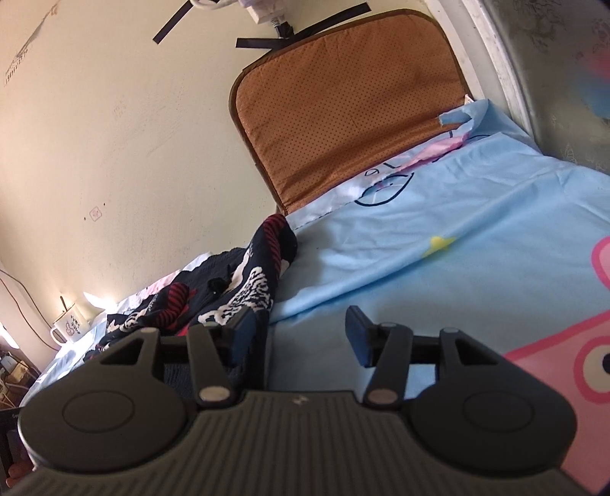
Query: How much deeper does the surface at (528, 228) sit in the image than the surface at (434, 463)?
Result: 10.4 cm.
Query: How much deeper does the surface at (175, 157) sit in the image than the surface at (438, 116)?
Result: 5.7 cm.
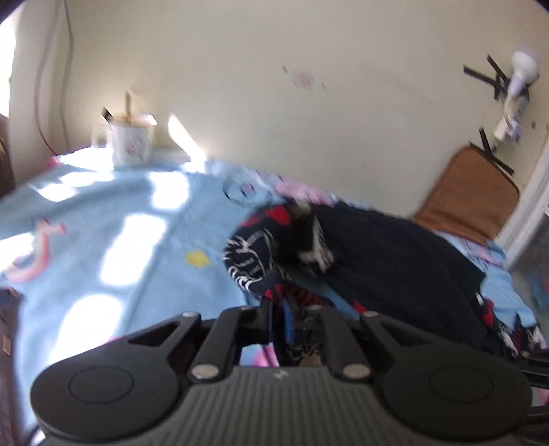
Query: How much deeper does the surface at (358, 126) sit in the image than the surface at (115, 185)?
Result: 10.8 cm.
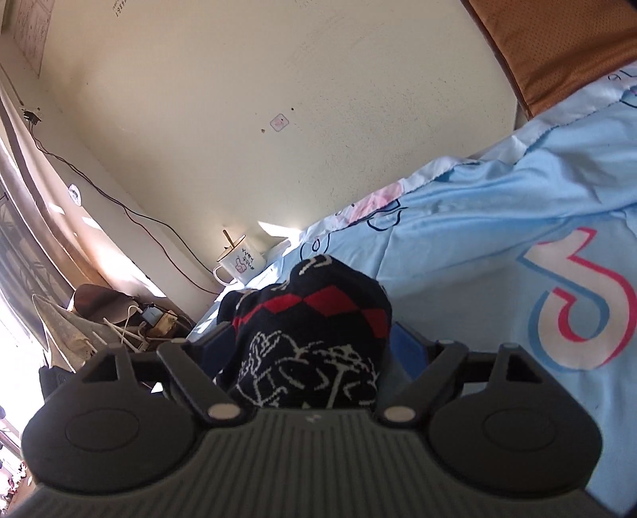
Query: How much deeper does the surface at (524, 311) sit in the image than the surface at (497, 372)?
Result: 7.7 cm.
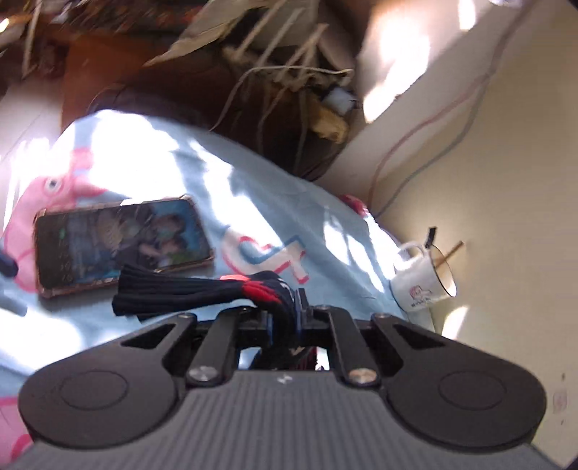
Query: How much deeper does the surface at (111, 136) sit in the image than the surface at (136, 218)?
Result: 8.9 cm.
